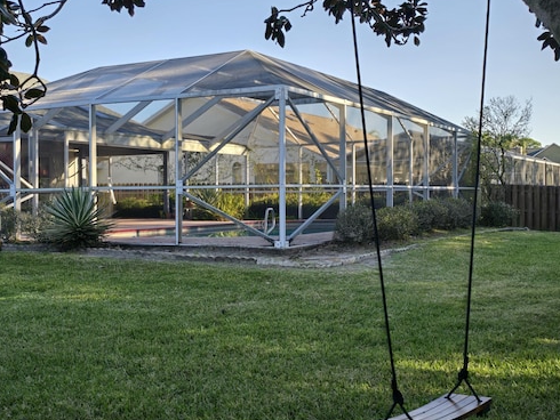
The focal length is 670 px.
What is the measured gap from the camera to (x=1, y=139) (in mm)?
16241

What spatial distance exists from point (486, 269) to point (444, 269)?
0.57m

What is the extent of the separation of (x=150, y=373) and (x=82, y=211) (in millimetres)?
7621

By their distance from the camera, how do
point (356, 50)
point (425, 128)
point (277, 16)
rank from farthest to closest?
point (425, 128) → point (277, 16) → point (356, 50)

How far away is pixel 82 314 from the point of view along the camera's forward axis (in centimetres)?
596

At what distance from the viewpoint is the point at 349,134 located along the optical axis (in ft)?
47.7

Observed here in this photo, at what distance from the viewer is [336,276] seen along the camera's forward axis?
8.21 metres

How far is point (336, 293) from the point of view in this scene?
7024mm

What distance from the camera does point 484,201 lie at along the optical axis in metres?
18.4

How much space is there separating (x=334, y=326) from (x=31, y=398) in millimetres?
2527

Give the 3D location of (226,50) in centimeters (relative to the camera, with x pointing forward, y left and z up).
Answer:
(1344, 106, 318)

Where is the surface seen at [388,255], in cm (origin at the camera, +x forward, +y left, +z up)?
(1050, -168, -70)

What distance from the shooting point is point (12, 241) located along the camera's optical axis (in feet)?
40.1

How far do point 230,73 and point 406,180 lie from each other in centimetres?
525

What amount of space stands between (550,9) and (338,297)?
4.96 m

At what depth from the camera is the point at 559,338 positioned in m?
5.17

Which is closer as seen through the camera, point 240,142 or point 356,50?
point 356,50

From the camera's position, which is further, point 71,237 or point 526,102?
point 526,102

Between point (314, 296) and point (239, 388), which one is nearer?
point (239, 388)

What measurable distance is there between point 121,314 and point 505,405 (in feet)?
11.5

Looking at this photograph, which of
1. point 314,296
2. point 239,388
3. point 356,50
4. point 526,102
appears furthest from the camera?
point 526,102

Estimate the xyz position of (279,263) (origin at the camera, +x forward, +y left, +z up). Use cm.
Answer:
(944, 1, -74)

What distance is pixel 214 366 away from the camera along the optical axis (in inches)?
169
